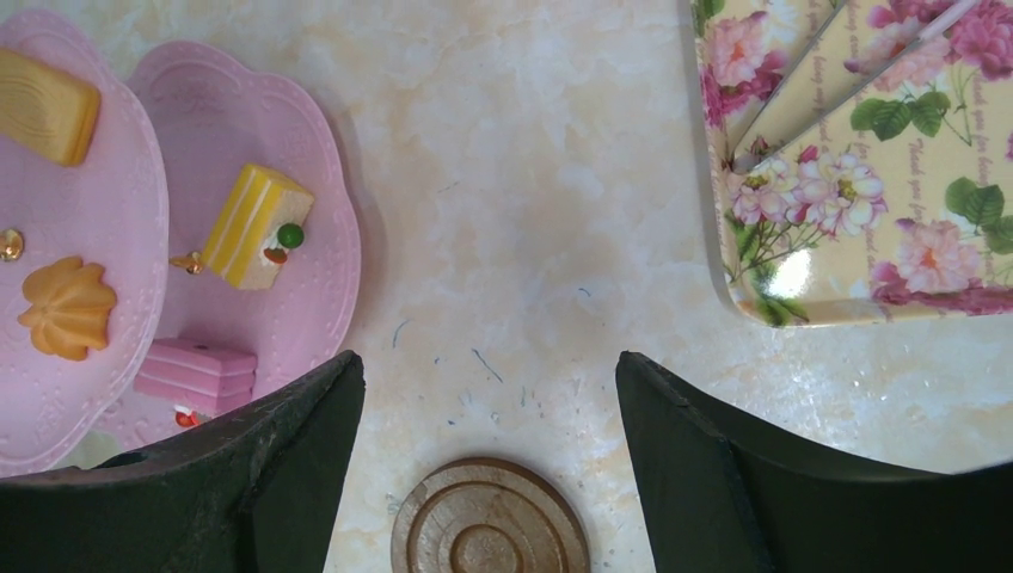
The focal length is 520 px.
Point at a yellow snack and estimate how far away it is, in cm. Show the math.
Pixel: (68, 295)
Opposite edges: (56, 354), (77, 256)
Size in the image = sqrt((77 - 56)**2 + (354 - 256)**2) = 100 px
Physical size ~ 4.2 cm
Distance = focal length * physical size / size in the image = 520 * 4.2 / 100 = 21.8 cm
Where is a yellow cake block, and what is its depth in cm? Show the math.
Pixel: (269, 202)
Opposite edges: (229, 283), (283, 175)
Size in the image = sqrt((283 - 229)**2 + (283 - 175)**2) = 121 px
Physical size ~ 6.8 cm
Distance = focal length * physical size / size in the image = 520 * 6.8 / 121 = 29.2 cm
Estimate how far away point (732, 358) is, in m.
0.25
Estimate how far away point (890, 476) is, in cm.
6.1
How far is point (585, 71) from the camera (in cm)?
26.6
